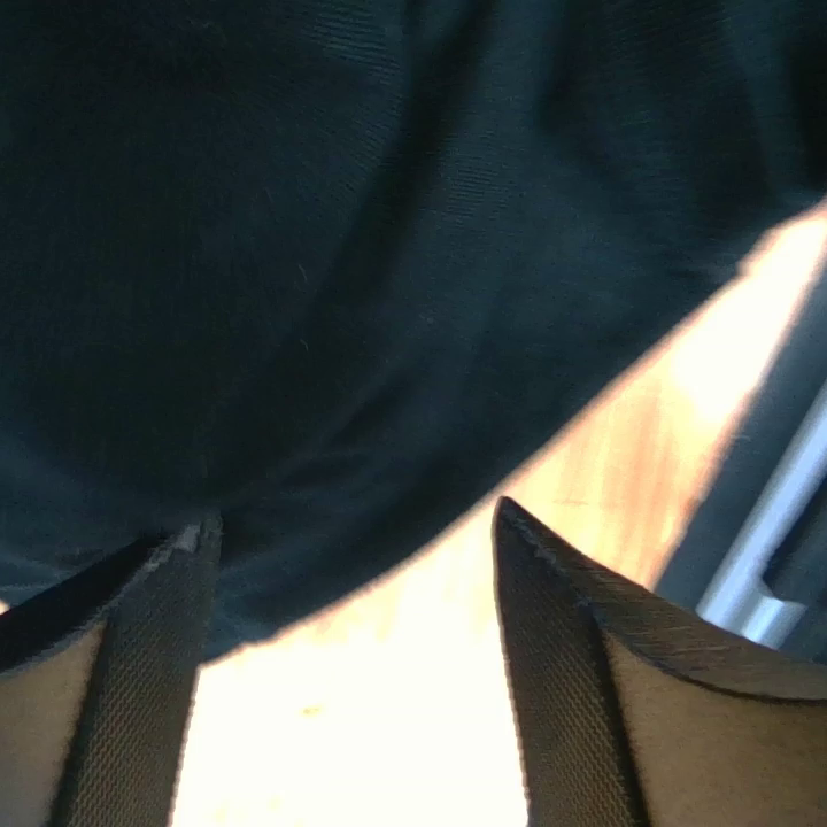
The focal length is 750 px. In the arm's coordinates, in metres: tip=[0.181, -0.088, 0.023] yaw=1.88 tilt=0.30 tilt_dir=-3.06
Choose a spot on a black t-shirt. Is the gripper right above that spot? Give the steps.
Black t-shirt: pixel (97, 271)
Spot straight below the gripper: (350, 452)
Error right in the image ≈ -0.048 m
Error up in the image ≈ 0.045 m
Image right, in the arm's axes = (cos(yaw), sin(yaw)) = (cos(1.88), sin(1.88)) = (-0.304, 0.953)
Image up, in the arm's axes = (-sin(yaw), cos(yaw)) = (-0.953, -0.304)
Move = error right × image right + error up × image up = -0.048 × (-0.304, 0.953) + 0.045 × (-0.953, -0.304) = (-0.028, -0.059) m
Target = tip + move = (0.181, -0.088) + (-0.028, -0.059) = (0.153, -0.147) m
Length of the move = √((-0.028)² + (-0.059)²) = 0.065 m
Lined up (within 0.02 m)? 0.065 ≥ 0.02, so no
